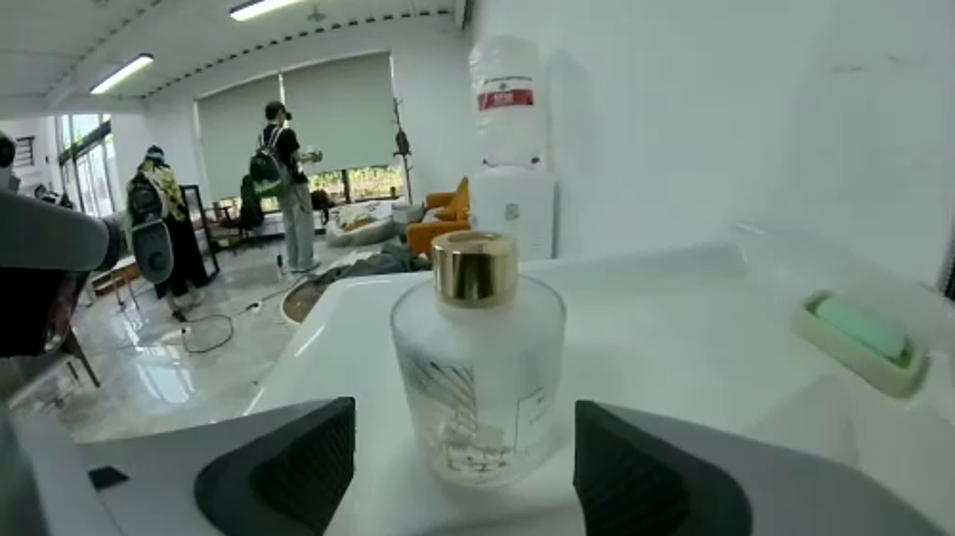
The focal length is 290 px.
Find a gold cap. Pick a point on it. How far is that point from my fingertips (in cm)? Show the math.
Where the fingertips would meet: pixel (437, 399), depth ≈ 10.7 cm
Gold cap: pixel (476, 264), depth ≈ 9.6 cm
Forward = object depth - fingertip depth = 9.6 - 10.7 = -1.1 cm
Right of the fingertips ≈ 1.4 cm
Down from the fingertips ≈ -5.3 cm
Distance = √(forward² + right² + down²) = √((-1.1)² + 1.4² + (-5.3)²) = 5.6 cm
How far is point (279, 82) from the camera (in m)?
3.491
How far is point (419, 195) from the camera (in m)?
4.028
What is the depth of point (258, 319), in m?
1.860
